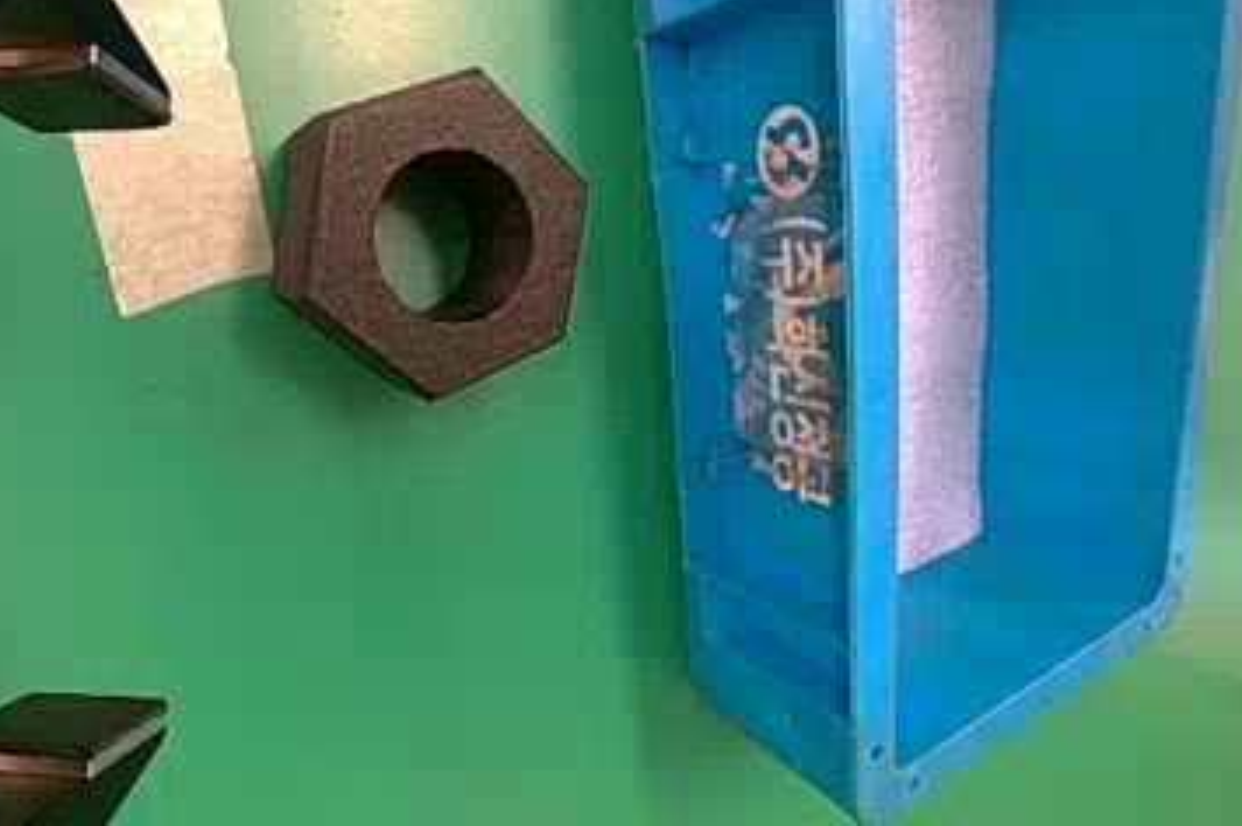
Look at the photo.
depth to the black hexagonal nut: 21.6 centimetres.
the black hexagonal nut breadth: 8.8 centimetres.
